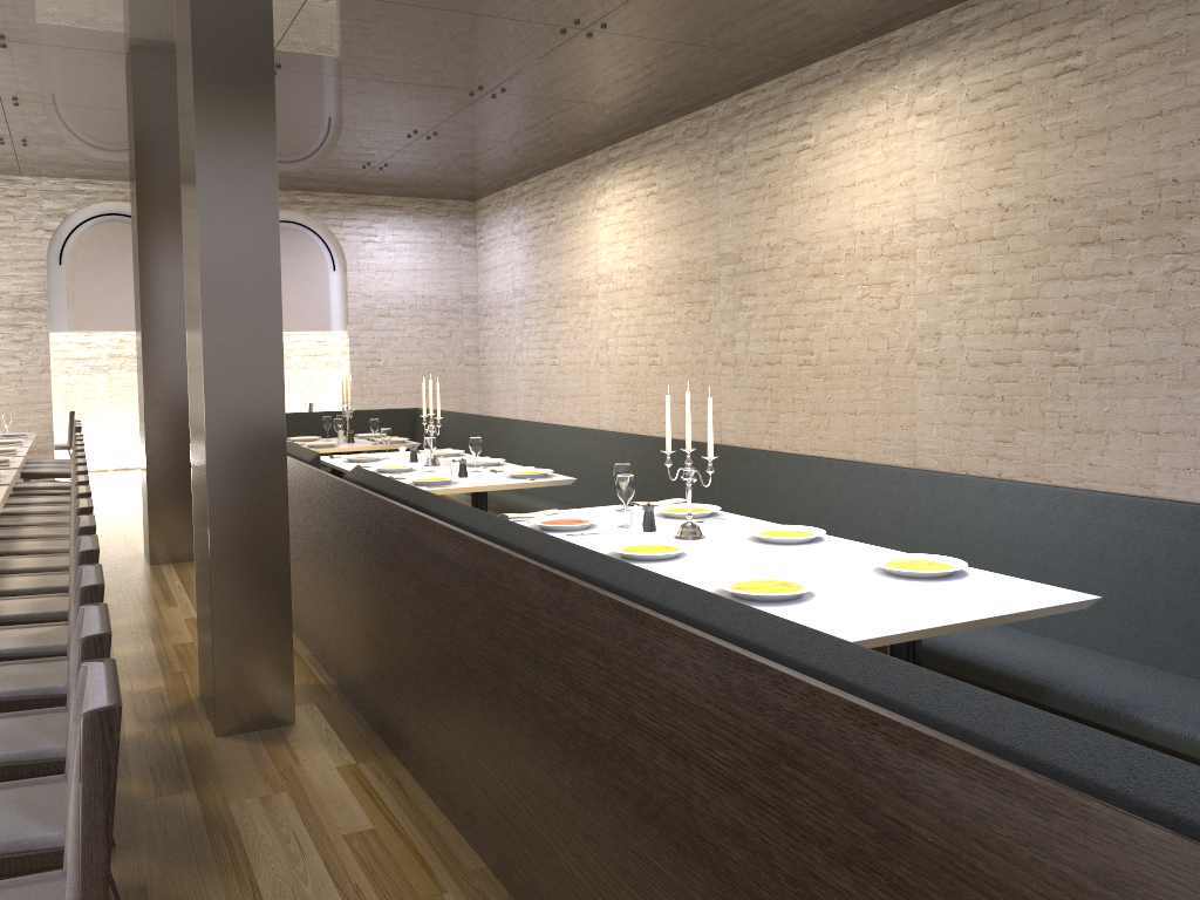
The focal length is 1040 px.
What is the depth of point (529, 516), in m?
4.878
